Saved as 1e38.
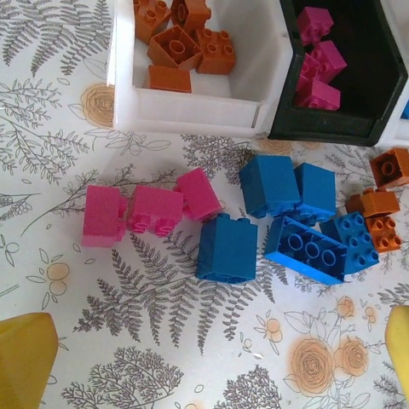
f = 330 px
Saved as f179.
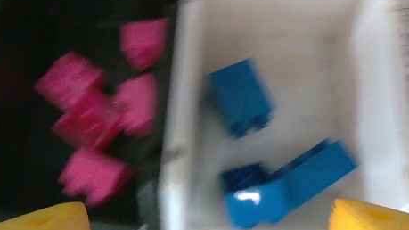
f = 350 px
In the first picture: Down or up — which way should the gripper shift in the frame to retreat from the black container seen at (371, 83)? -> down
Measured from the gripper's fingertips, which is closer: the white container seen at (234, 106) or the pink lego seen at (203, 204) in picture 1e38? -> the pink lego
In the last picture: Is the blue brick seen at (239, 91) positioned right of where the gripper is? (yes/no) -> yes
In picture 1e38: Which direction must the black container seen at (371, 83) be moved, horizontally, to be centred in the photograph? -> left
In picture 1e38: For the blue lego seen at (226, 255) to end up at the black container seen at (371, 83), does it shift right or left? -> right
